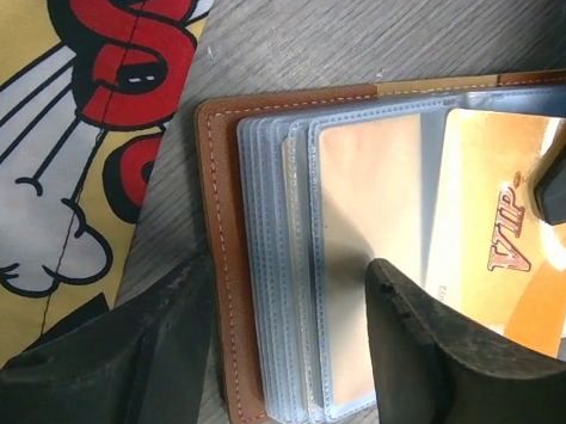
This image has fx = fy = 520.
1. left or right of the gripper, the gold card at pixel (505, 259)? Tell me briefly.
The gold card at pixel (505, 259)? right.
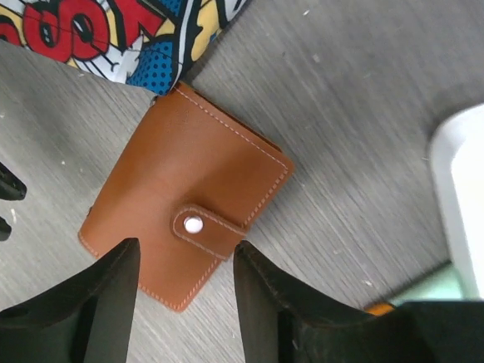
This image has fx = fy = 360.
2. left or right of the gripper, the comic-print cloth at pixel (108, 26)? Tell me briefly.
The comic-print cloth at pixel (108, 26)? left.
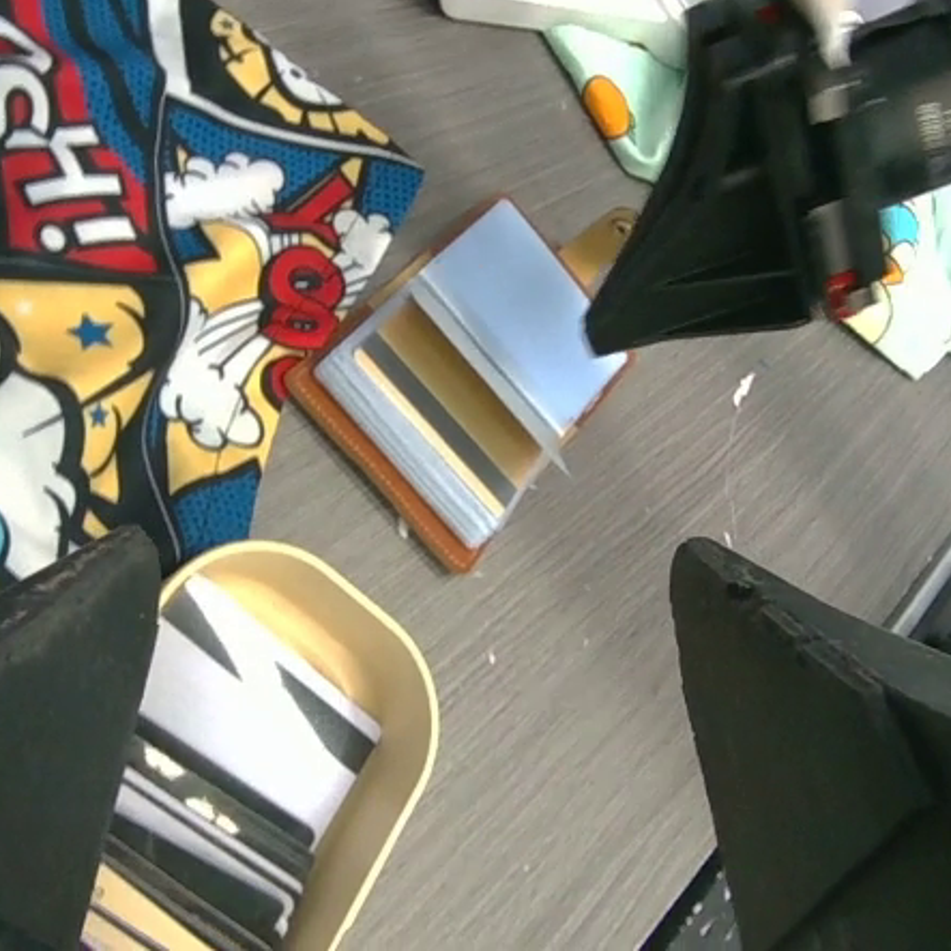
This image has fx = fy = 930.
3. left or right of the gripper, the cards at pixel (237, 705)? Tell me briefly.
The cards at pixel (237, 705)? left.
